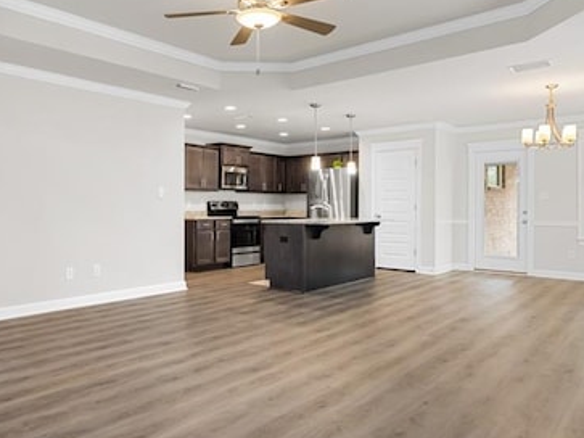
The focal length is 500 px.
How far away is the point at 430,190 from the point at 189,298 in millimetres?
4705

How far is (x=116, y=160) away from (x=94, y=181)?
409mm

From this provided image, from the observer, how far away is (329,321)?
4.96m

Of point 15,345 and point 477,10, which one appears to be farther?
point 477,10

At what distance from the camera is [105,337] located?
4.13 m

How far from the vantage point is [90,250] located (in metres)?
5.52

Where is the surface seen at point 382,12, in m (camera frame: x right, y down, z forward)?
(0.76, -1.80, 4.44)

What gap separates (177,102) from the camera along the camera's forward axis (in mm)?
6469

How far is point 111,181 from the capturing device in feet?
18.9

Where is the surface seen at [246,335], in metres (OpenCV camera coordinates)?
(-0.41, 1.01, 4.34)

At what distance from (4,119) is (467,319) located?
5.03 metres

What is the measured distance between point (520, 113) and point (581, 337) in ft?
14.1

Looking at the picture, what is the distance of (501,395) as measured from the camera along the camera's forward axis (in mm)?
3155

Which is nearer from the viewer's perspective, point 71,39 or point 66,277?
point 71,39

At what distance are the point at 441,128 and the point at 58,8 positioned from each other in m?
6.45

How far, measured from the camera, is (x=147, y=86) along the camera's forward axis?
5.61 meters

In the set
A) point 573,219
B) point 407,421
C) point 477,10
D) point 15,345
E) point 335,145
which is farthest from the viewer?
point 335,145

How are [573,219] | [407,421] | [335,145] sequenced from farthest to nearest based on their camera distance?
[335,145], [573,219], [407,421]

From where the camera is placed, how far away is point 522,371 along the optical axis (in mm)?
3621

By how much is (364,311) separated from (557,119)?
16.6 feet

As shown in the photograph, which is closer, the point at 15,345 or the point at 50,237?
the point at 15,345

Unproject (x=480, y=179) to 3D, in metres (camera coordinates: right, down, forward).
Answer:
(3.21, -0.69, 9.06)

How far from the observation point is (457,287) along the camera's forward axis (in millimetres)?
7209
